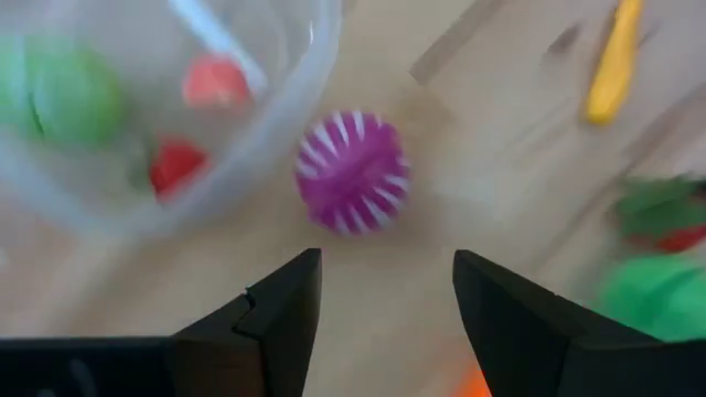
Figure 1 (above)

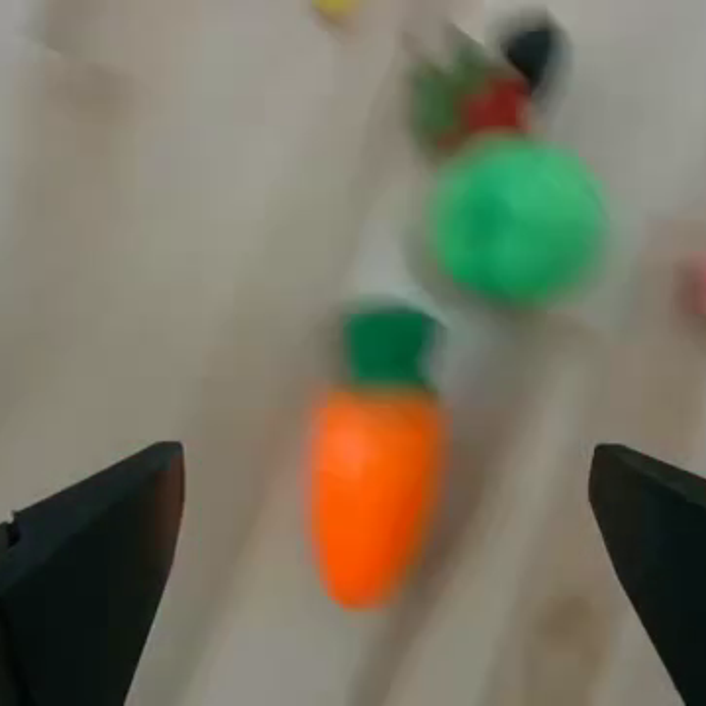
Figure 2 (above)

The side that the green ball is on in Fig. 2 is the right.
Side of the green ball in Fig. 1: left.
